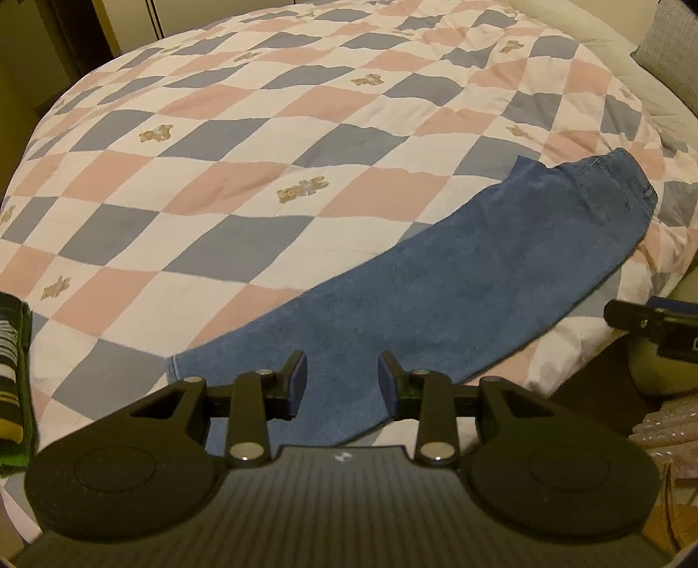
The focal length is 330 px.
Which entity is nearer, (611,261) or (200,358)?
(200,358)

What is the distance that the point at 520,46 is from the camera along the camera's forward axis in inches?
24.85

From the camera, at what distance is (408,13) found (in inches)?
33.99

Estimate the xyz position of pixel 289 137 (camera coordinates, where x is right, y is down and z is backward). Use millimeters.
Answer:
(-103, -264, -552)

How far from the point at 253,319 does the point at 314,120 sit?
405 mm

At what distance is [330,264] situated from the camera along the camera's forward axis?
0.425 m

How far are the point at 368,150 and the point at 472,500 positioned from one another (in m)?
0.560

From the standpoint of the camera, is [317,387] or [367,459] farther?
[317,387]

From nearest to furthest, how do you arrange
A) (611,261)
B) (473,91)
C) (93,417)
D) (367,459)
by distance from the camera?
(367,459)
(93,417)
(611,261)
(473,91)

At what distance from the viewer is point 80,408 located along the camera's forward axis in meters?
0.320

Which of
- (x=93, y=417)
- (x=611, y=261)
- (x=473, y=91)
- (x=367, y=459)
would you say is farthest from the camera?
(x=473, y=91)

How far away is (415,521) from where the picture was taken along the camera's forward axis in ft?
0.139

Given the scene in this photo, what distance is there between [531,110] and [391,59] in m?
0.378

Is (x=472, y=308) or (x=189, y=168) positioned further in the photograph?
(x=189, y=168)

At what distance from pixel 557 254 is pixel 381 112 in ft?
1.398

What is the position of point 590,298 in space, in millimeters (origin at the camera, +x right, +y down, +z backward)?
(382, 26, -401)

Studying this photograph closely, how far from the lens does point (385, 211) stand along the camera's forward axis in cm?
46.4

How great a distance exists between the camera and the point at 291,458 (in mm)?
60

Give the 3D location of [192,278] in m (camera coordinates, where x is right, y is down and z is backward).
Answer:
(-0.211, -0.005, -0.415)

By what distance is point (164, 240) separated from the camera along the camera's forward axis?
1.478ft

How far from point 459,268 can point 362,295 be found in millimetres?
136

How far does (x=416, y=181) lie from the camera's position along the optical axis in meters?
0.496

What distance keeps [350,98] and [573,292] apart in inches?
22.12
